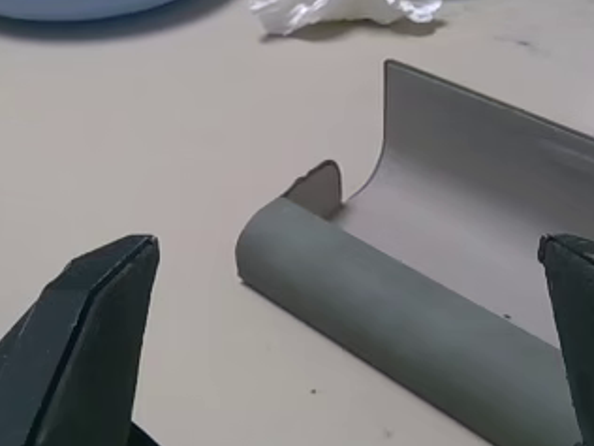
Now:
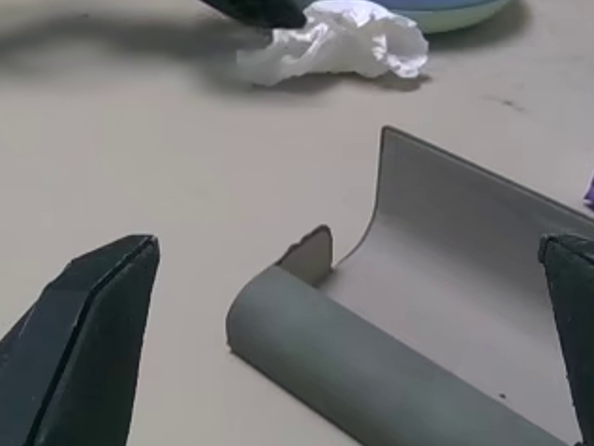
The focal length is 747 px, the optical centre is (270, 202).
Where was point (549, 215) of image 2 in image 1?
[556, 139]
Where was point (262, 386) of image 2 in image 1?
[272, 313]
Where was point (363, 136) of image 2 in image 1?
[376, 80]
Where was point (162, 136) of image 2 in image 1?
[178, 87]
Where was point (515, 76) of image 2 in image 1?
[532, 16]
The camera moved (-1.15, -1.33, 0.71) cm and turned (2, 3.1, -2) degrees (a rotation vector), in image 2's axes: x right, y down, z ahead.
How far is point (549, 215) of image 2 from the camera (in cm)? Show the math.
Same point in image 1: (556, 139)
Lens distortion: small
With the camera's turn undone = (556, 139) rotated by (-2, -3.1, 2) degrees = (512, 175)
Disparity in y = 175 − 215 = -40 px
Pixels from centre = 175 − 202 = -27 px
Depth = (focal length × move down − pixels from centre × move ahead) / disparity = (747 × (-1.33) − (-27) × 0.71) / (-40) = (-993.51 − (-19.17)) / (-40) = -974.34 / (-40) = 24.4 cm
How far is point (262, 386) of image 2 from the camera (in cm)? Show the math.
Same point in image 1: (272, 313)
Lens distortion: small
With the camera's turn undone = (272, 313) rotated by (-2, -3.1, 2) degrees = (227, 339)
Disparity in y = 339 − 386 = -47 px
Pixels from centre = 339 − 202 = 137 px
Depth = (focal length × move down − pixels from centre × move ahead) / disparity = (747 × (-1.33) − 137 × 0.71) / (-47) = (-993.51 − 97.27) / (-47) = -1090.78 / (-47) = 23.2 cm
